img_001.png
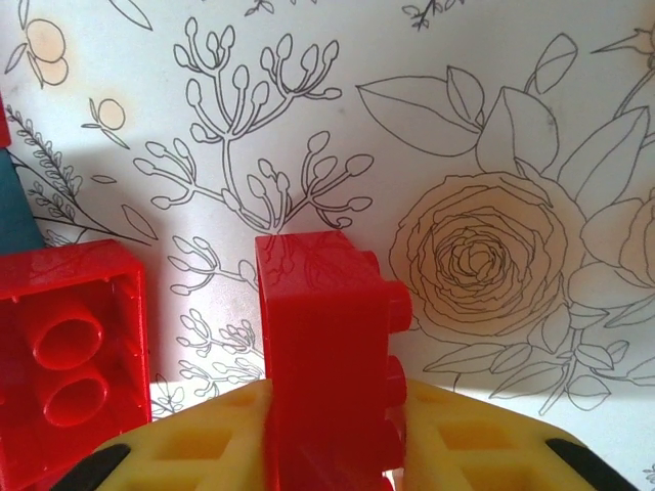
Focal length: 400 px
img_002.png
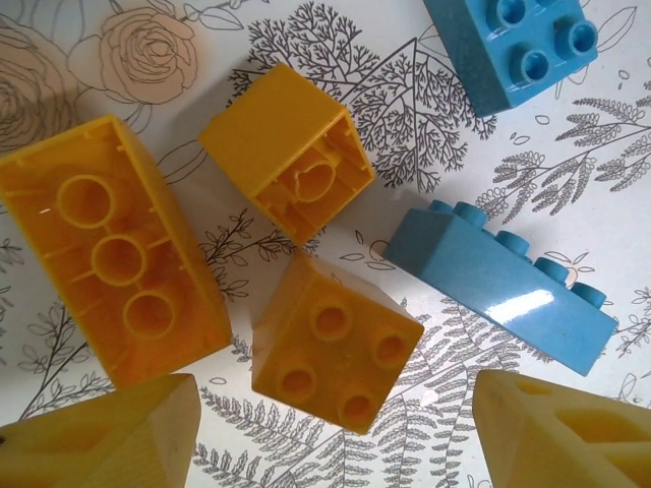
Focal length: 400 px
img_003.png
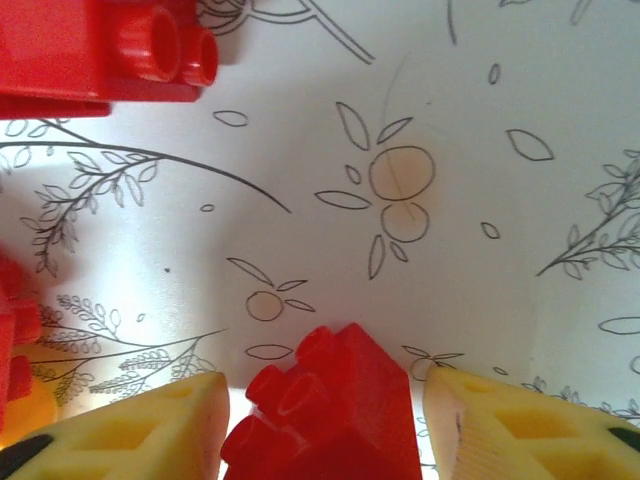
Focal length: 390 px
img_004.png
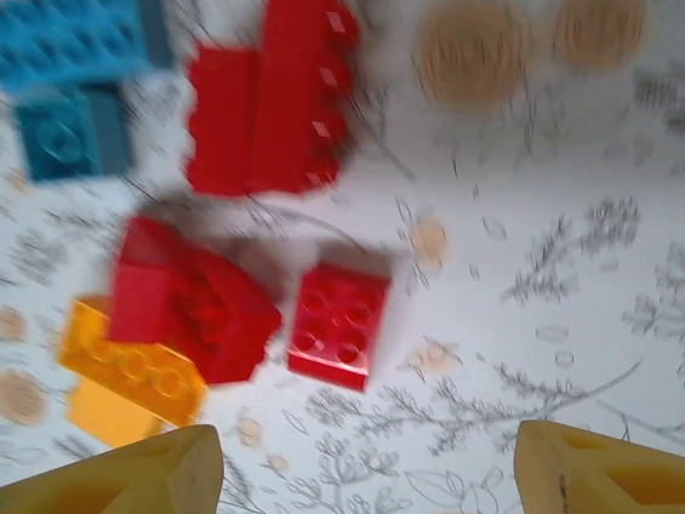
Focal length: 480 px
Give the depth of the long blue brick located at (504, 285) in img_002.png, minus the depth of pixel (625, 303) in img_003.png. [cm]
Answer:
2.5 centimeters.
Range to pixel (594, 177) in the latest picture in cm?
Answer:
~16.0 centimeters.
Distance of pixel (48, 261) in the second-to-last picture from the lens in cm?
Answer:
~9.3 centimeters.
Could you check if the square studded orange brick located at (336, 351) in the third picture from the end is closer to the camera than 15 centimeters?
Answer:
Yep.
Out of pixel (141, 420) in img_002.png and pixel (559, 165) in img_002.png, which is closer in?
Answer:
Pixel (141, 420) in img_002.png.
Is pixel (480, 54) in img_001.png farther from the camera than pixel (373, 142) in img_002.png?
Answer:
Nope.
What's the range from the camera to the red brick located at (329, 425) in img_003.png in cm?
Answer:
~6.7 centimeters.
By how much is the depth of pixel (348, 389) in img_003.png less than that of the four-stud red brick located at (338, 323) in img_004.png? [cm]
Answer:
10.1 centimeters.
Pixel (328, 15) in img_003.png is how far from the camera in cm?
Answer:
~7.0 centimeters.
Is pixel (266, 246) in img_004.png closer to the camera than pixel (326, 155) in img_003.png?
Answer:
Nope.
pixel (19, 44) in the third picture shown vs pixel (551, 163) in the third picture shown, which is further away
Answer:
Pixel (551, 163) in the third picture shown.
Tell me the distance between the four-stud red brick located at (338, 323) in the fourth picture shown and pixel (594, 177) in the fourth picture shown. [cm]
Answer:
~10.3 centimeters.
